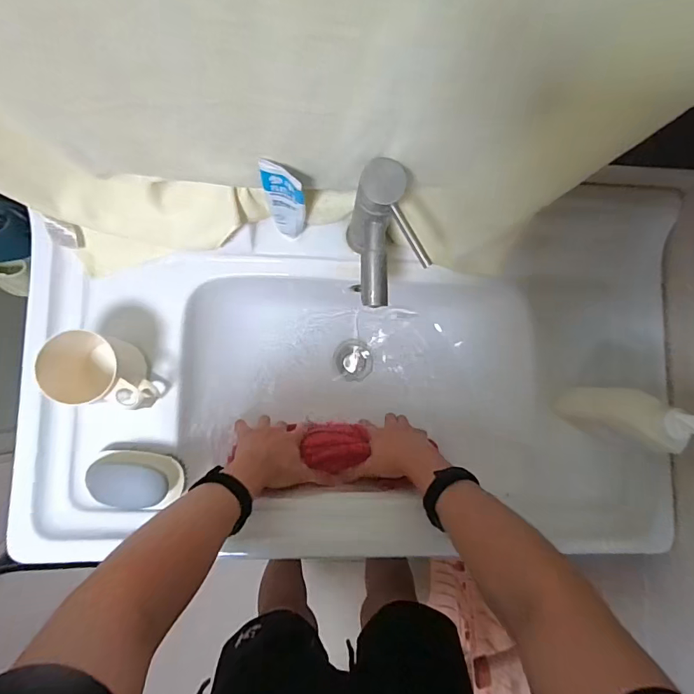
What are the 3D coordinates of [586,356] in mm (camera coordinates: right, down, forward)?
(341, 14, 625)

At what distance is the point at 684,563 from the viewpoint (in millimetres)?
546

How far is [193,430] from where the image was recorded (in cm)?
61.7

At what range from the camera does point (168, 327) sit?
1.963ft

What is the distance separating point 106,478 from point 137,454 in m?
0.04

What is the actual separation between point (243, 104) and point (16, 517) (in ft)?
1.71

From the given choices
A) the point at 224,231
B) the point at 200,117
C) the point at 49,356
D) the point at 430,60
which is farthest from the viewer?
the point at 224,231

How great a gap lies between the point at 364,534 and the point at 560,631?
362mm

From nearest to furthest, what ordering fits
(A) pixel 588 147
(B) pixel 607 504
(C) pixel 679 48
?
(C) pixel 679 48
(A) pixel 588 147
(B) pixel 607 504

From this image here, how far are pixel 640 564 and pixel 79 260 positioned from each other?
0.86m

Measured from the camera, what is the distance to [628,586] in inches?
24.84

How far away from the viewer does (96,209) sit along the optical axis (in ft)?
1.74

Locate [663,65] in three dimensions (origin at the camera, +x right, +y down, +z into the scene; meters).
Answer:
(0.181, -0.160, 0.249)

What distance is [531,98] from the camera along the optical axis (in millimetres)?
307

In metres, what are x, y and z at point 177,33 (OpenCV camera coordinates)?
(-0.102, -0.190, 0.275)

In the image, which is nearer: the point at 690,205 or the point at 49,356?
the point at 49,356

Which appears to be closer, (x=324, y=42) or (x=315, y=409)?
(x=324, y=42)

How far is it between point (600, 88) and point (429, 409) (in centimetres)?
50.0

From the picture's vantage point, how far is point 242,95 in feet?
1.10

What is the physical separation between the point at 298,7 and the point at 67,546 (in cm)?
60.9

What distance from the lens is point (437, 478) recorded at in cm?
48.6

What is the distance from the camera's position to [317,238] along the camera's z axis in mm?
607

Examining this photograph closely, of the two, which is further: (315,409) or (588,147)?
(315,409)
